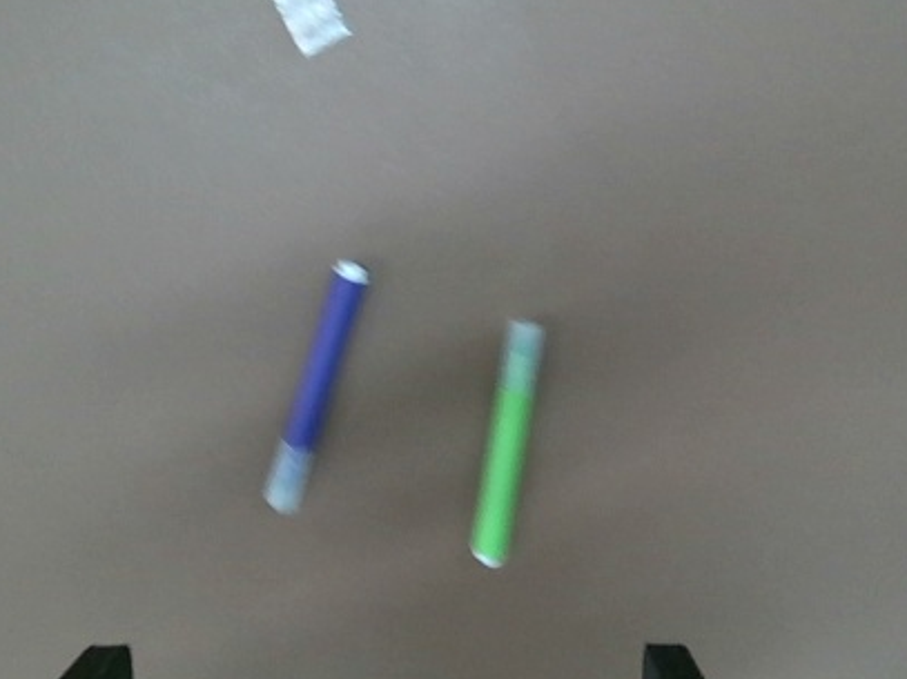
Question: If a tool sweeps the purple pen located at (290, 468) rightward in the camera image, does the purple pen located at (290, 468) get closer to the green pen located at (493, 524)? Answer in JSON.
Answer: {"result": "yes"}

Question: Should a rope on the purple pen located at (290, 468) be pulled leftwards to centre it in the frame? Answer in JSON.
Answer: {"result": "no"}

